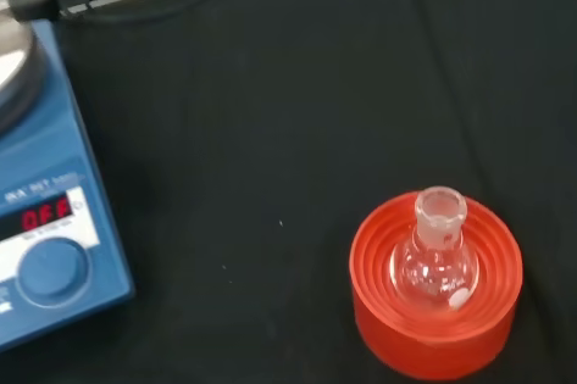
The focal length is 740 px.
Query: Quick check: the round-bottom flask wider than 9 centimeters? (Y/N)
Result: N
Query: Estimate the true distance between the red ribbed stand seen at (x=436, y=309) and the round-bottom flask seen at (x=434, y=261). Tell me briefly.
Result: Estimated: 2.7 centimeters.
